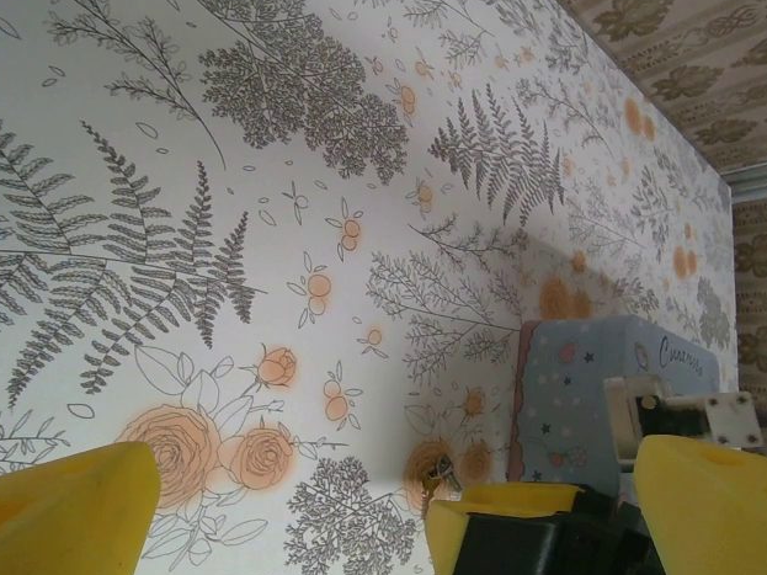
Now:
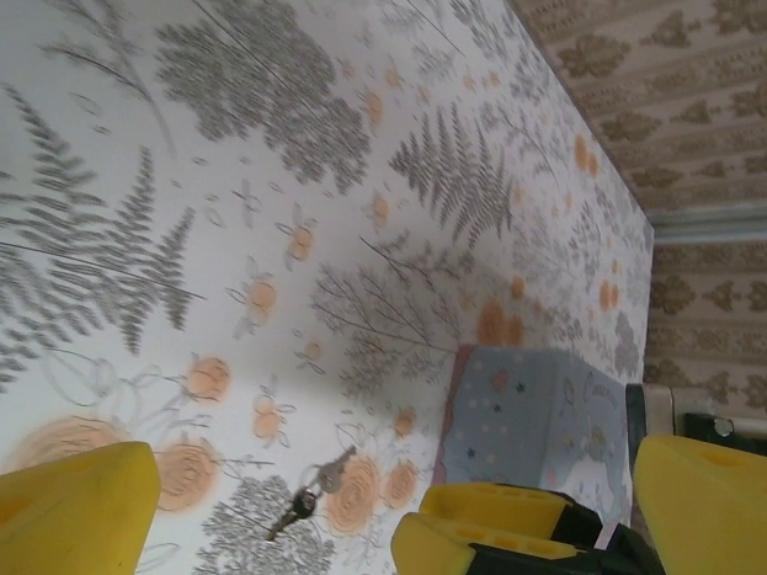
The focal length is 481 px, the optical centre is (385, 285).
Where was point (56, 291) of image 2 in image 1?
[138, 294]
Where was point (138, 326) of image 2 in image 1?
[210, 322]
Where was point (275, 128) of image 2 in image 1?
[314, 130]
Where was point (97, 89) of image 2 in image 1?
[155, 115]
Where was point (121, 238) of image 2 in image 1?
[187, 244]
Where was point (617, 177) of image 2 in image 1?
[679, 137]
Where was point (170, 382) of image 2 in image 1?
[244, 371]
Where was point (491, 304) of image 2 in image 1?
[552, 280]
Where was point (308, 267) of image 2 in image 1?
[360, 257]
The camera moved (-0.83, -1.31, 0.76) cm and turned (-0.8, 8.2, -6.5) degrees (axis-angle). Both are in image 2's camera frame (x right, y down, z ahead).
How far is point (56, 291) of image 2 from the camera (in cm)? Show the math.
Same point in image 1: (138, 294)
Lens distortion: small
Corrected for the turn = (138, 294) rotated by (0.8, -8.2, 6.5) degrees = (45, 253)
Disparity in y = 253 - 291 = -38 px
Pixels from centre = 253 - 285 = -32 px
Depth = (focal length * move down - pixels from centre * move ahead) / disparity = (481 * (-1.31) - (-32) * 0.76) / (-38) = (-630.11 - (-24.32)) / (-38) = -605.79 / (-38) = 15.9 cm
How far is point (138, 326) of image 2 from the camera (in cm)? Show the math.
Same point in image 1: (210, 322)
Lens distortion: small
Corrected for the turn = (210, 322) rotated by (0.8, -8.2, 6.5) degrees = (124, 292)
Disparity in y = 292 - 326 = -34 px
Pixels from centre = 292 - 285 = 7 px
Depth = (focal length * move down - pixels from centre * move ahead) / disparity = (481 * (-1.31) - 7 * 0.76) / (-34) = (-630.11 - 5.32) / (-34) = -635.43 / (-34) = 18.7 cm
